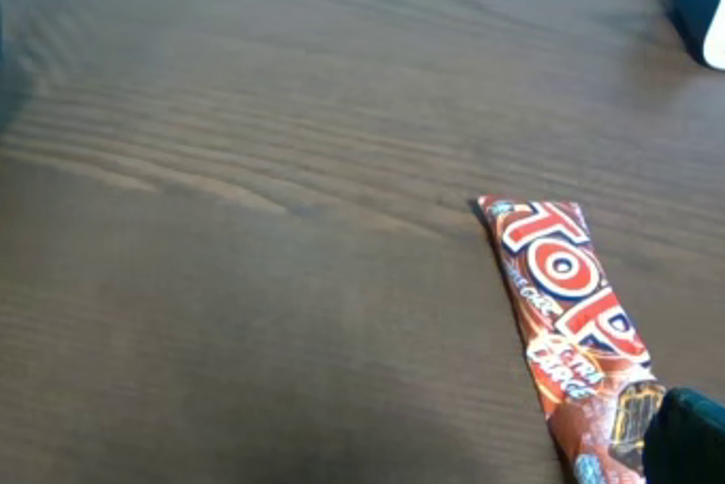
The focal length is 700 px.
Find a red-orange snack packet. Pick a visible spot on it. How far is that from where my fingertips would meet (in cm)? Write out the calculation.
Where the fingertips would meet: at (301, 427), depth ≈ 9.5 cm
Red-orange snack packet: at (600, 393), depth ≈ 24.4 cm
Forward = object depth - fingertip depth = 24.4 - 9.5 = 14.9 cm
Right of the fingertips ≈ 10.4 cm
Down from the fingertips ≈ 4.1 cm
Distance = √(forward² + right² + down²) = √(14.9² + 10.4² + 4.1²) = 18.6 cm
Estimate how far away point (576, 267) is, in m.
0.287
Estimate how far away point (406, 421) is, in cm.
25.2
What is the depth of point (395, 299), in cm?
29.2
